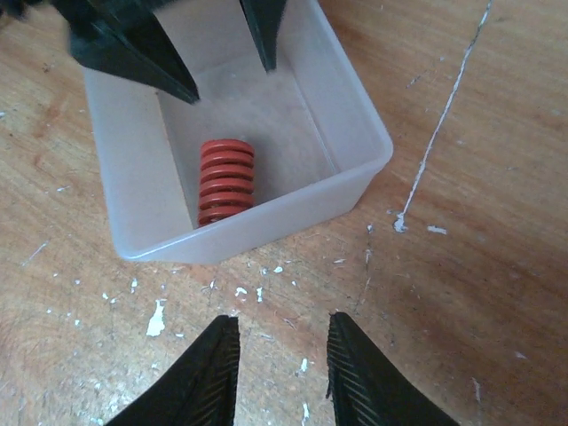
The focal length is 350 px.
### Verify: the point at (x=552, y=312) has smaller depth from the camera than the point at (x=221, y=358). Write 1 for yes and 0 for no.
0

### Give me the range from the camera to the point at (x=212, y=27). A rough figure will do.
Close to 21 cm.

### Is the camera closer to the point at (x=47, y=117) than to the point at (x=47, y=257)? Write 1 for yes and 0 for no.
0

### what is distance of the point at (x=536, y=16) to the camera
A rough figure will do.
Roughly 21 cm from the viewpoint.

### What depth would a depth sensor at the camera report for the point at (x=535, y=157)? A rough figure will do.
Approximately 19 cm.

